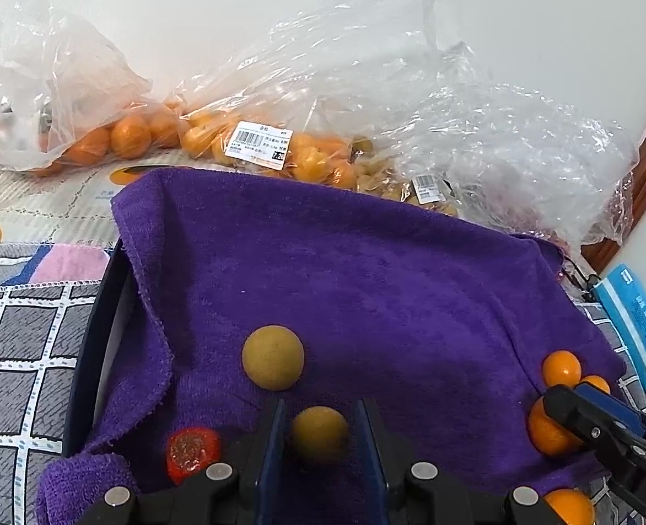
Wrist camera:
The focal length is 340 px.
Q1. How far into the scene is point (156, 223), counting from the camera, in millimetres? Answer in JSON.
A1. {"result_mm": 157}

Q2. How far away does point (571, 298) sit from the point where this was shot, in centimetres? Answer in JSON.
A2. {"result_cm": 32.2}

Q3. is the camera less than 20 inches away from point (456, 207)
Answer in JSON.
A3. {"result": true}

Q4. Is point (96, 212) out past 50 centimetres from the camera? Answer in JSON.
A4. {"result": false}

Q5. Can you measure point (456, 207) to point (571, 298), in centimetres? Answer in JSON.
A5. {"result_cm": 18.6}

